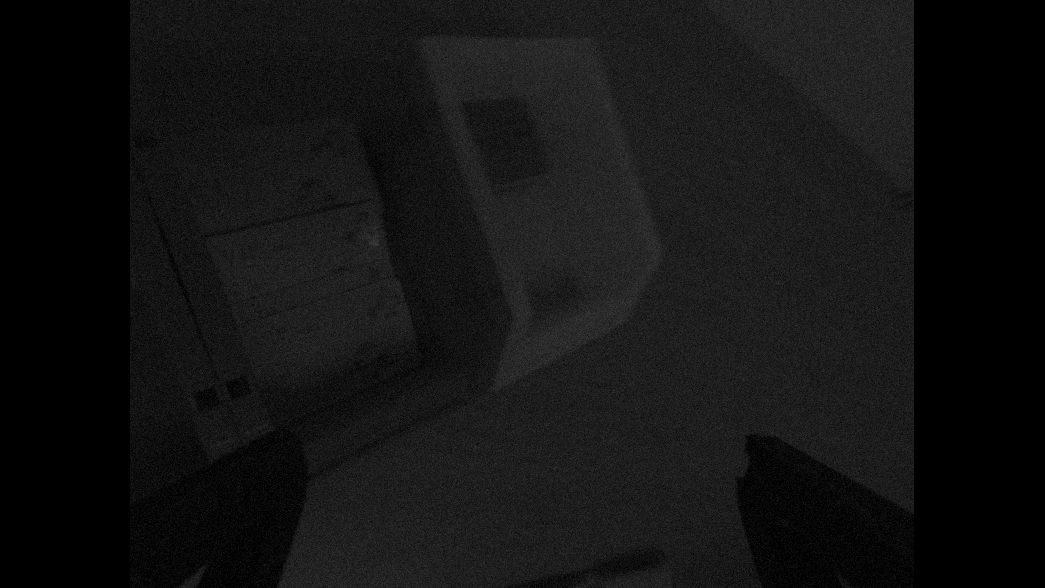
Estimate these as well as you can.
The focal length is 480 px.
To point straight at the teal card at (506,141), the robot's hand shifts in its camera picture up.
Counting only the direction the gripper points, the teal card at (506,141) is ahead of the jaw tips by 249 millimetres.
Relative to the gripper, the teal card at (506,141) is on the left.
